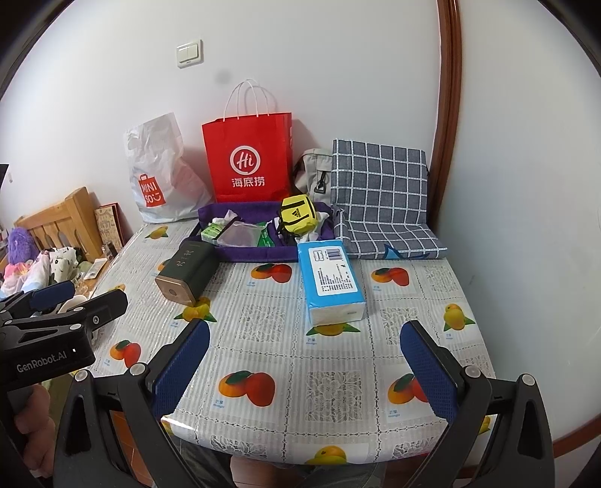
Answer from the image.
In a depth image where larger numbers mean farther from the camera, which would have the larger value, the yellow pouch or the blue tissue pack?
the yellow pouch
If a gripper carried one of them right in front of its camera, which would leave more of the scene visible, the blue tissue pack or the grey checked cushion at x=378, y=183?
the blue tissue pack
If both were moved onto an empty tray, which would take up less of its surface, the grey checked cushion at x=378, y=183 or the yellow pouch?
the yellow pouch
